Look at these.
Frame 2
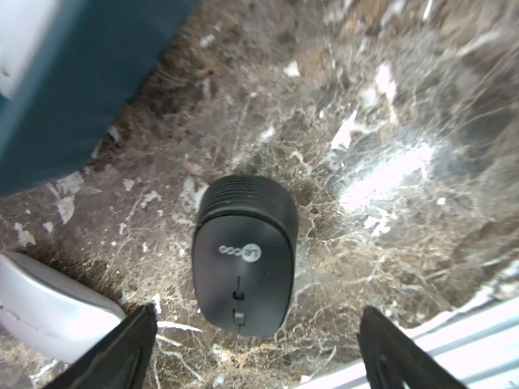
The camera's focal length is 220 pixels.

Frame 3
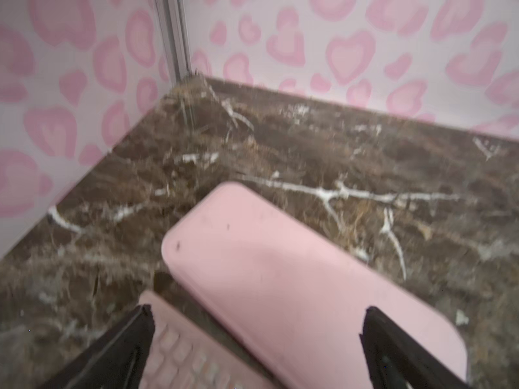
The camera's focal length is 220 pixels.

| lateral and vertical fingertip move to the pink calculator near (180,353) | left by 5 cm, down by 5 cm |
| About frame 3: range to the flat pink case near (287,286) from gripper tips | 6 cm |
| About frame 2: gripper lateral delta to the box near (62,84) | left by 6 cm |
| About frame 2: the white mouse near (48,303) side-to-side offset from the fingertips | left by 14 cm |
